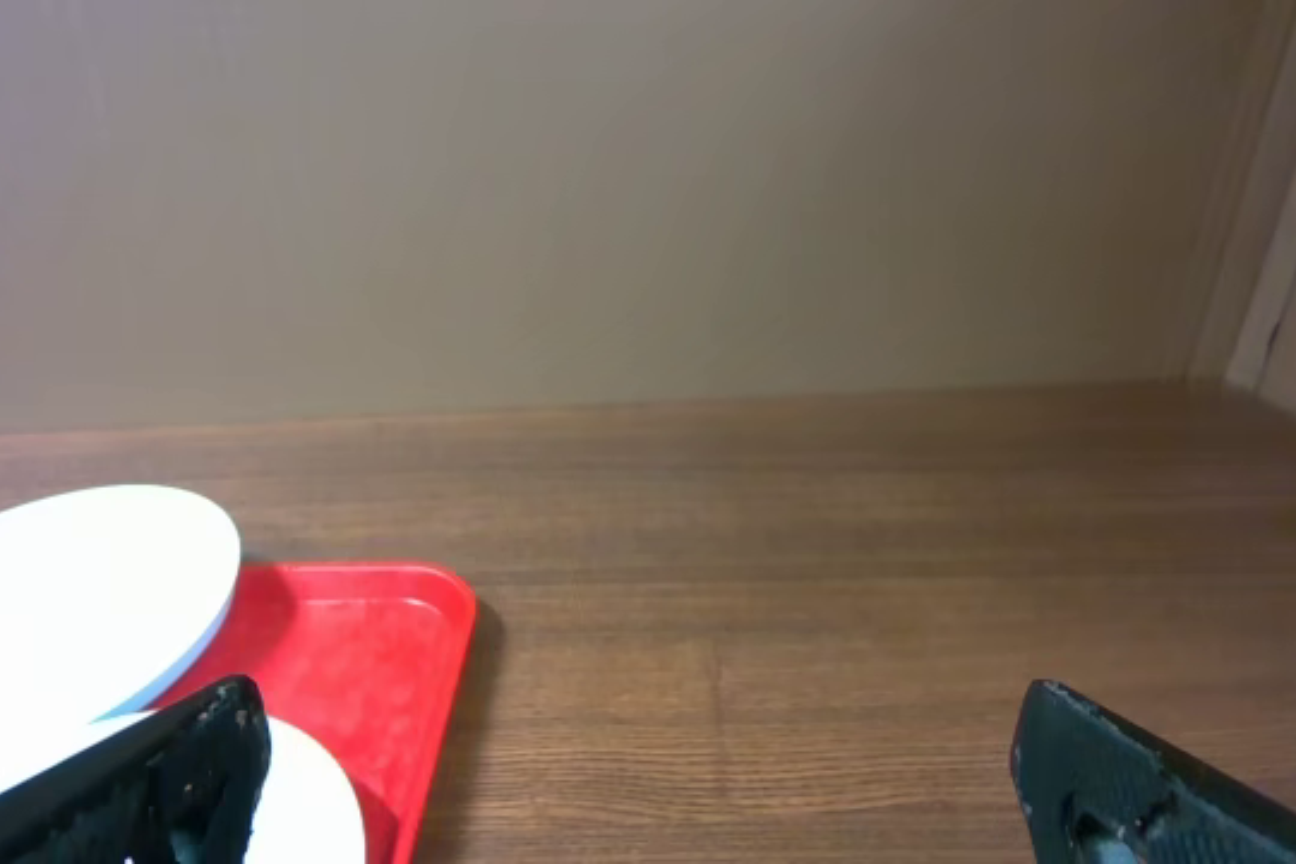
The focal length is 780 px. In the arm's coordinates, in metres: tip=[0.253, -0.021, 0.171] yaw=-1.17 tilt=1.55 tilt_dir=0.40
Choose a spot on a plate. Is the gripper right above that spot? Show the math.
Plate: pixel (49, 589)
Where the gripper would land: below the image
Offset right in the image ~ -0.304 m
Offset up in the image ~ 0.245 m
Image right, in the arm's axes = (cos(yaw), sin(yaw)) = (cos(-1.17), sin(-1.17)) = (0.390, -0.921)
Image up, in the arm's axes = (-sin(yaw), cos(yaw)) = (0.921, 0.390)
Move = offset right * image right + offset up * image up = -0.304 * (0.390, -0.921) + 0.245 * (0.921, 0.390) = (0.107, 0.376) m
Target = tip + move = (0.253, -0.021) + (0.107, 0.376) = (0.360, 0.355) m
Length of the move = sqrt(0.107**2 + 0.376**2) = 0.391 m
Lined up (within 0.02 m)? 0.391 >= 0.02, so no
